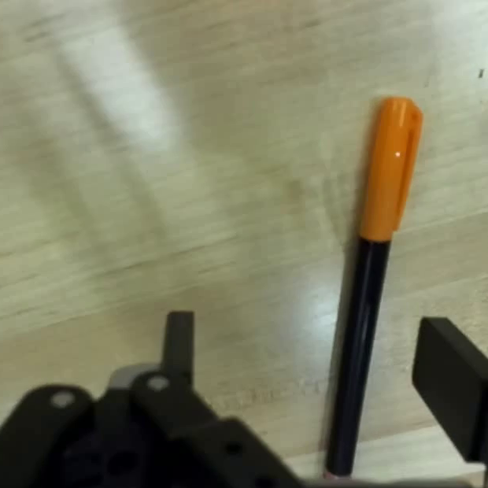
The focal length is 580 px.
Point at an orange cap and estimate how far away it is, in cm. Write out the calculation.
Position in the image: (398, 131)
Opposite edges: (376, 241), (405, 98)
Span in the image = √((405 - 376)² + (241 - 98)²) = 146 px
True span ≈ 4.2 cm
Depth = focal length × true span / span in the image = 580 × 4.2 / 146 = 16.7 cm
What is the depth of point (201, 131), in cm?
17.0
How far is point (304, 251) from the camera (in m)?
0.186
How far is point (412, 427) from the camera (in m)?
0.214
